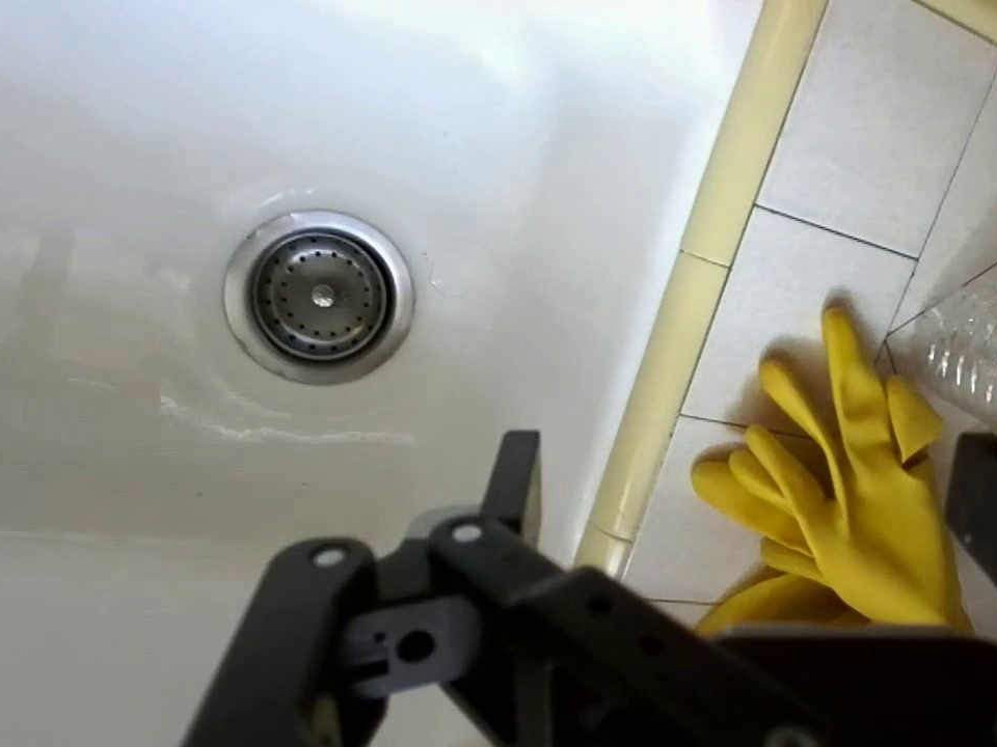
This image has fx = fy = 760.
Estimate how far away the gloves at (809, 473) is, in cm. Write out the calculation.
Real size ≈ 12.4 cm
Edge pixels: (692, 479), (930, 467)
Size in the image = √((930 − 692)² + (479 − 467)²) = 238 px
Depth = focal length × real size / size in the image = 760 × 12.4 / 238 = 39.6 cm
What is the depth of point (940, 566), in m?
0.383
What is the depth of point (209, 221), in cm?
44.0
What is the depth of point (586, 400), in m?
0.416
